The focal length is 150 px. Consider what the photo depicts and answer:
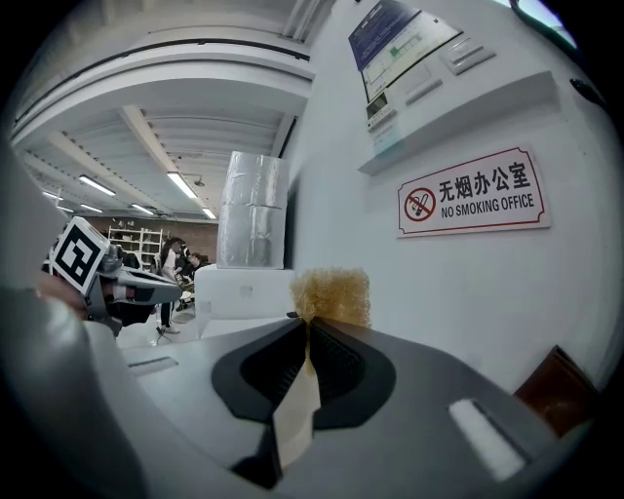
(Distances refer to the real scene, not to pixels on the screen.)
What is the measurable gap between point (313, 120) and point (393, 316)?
1093mm

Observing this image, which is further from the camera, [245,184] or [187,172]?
[187,172]

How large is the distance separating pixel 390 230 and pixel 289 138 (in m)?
1.70

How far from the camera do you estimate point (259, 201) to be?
0.77 m

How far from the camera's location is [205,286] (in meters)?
0.59

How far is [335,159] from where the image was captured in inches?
19.99

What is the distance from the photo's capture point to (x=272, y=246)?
0.78 m

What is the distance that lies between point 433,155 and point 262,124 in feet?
6.54

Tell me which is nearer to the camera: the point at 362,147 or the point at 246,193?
the point at 362,147

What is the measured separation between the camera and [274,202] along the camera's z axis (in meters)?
0.80

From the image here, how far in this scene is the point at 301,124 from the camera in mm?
1013

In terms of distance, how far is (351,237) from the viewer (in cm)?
41.0

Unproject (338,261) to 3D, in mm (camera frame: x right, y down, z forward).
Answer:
(91, 48, 454)

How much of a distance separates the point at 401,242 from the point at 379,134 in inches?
9.56

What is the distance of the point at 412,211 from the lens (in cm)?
24.5

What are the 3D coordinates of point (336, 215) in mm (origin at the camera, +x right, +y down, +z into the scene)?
(91, -104, 485)

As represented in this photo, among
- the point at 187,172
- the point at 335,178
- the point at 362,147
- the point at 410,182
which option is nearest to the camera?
the point at 410,182
